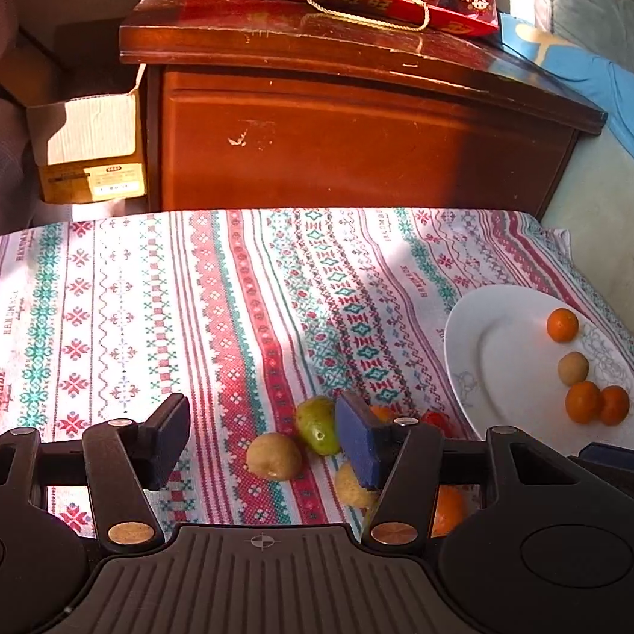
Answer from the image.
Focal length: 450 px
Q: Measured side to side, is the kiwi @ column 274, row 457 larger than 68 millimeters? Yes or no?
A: no
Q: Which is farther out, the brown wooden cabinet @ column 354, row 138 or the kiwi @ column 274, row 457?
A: the brown wooden cabinet
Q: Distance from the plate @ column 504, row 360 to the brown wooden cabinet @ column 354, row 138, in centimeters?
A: 22.4 centimeters
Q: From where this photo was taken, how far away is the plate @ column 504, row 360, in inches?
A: 12.0 inches
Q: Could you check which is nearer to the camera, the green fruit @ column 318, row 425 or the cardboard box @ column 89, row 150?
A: the green fruit
